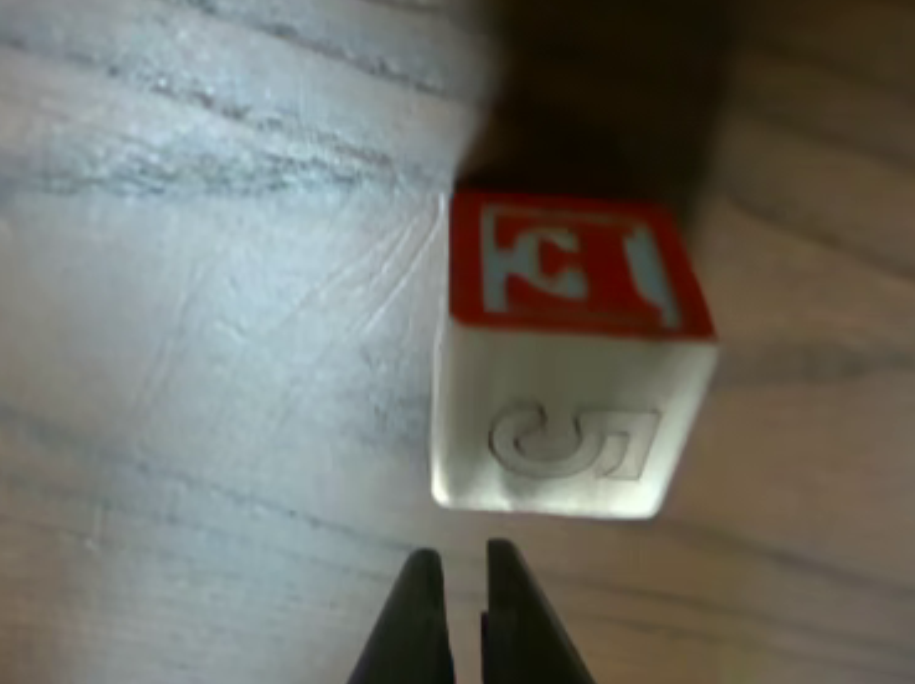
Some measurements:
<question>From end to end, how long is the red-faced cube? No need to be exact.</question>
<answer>about 40 millimetres</answer>
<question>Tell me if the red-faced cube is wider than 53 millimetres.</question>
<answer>no</answer>
